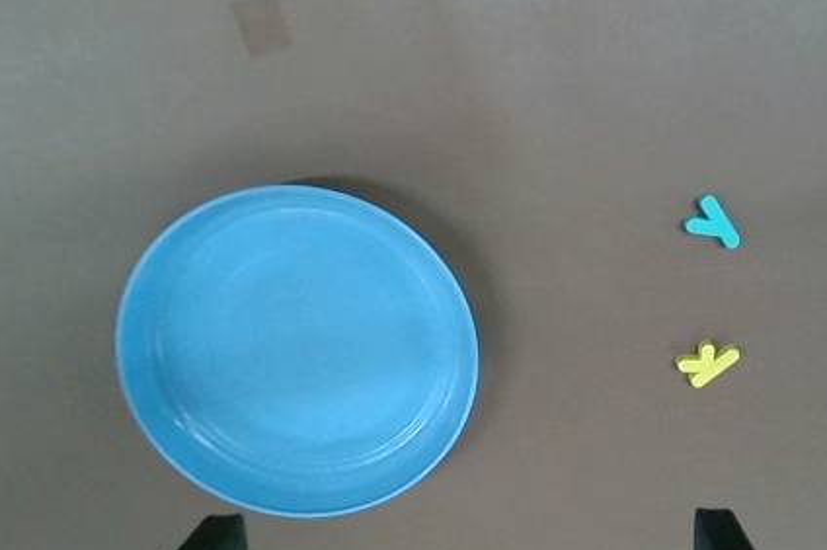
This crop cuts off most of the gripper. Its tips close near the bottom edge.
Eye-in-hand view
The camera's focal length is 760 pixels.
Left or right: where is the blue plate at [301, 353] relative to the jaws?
left
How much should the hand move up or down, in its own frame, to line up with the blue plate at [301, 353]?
down 2.7 cm
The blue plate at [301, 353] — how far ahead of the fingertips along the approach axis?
27.1 cm
